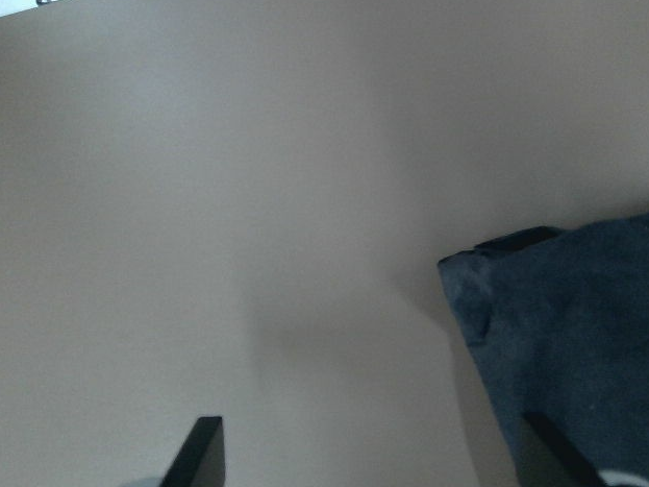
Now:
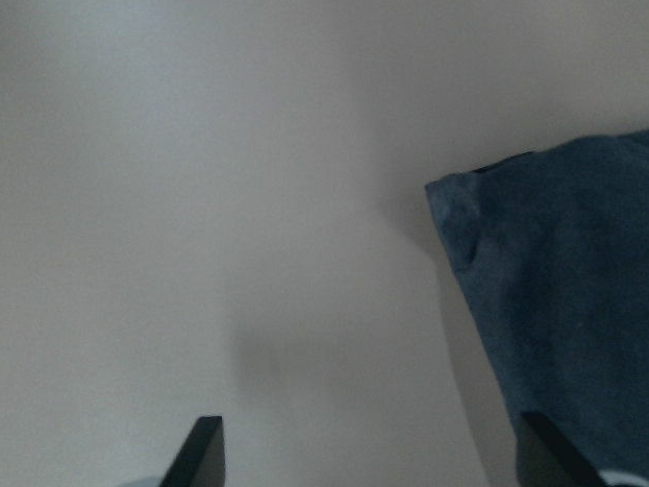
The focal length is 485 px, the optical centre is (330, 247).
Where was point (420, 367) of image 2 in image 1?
[437, 445]
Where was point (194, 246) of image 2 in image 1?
[213, 324]
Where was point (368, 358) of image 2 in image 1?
[385, 436]
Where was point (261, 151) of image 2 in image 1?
[277, 225]
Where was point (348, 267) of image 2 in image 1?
[364, 343]
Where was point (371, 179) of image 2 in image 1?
[384, 252]
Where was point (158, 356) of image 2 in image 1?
[182, 436]
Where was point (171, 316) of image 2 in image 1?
[193, 396]
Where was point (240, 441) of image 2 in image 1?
out of view
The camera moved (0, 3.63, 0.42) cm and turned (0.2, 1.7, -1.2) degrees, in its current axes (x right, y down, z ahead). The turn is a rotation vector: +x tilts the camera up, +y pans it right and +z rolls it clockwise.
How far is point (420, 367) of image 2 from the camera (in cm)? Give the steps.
Same point in image 1: (437, 445)
Lens distortion: small
With the camera's turn undone = (437, 445) rotated by (-0.2, -1.7, 1.2) degrees = (418, 448)
Shift in y = 448 - 367 = 81 px
Pixels from centre = 448 - 247 = 201 px
Depth = (focal length * move down - pixels from centre * move ahead) / shift = (485 * 3.63 - 201 * 0.42) / 81 = (1760.55 - 84.42) / 81 = 1676.13 / 81 = 20.7 cm
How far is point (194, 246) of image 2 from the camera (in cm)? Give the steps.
Same point in image 1: (213, 324)
Lens distortion: small
With the camera's turn undone = (213, 324) rotated by (-0.2, -1.7, 1.2) degrees = (196, 324)
Shift in y = 324 - 246 = 78 px
Pixels from centre = 324 - 247 = 77 px
Depth = (focal length * move down - pixels from centre * move ahead) / shift = (485 * 3.63 - 77 * 0.42) / 78 = (1760.55 - 32.34) / 78 = 1728.21 / 78 = 22.2 cm
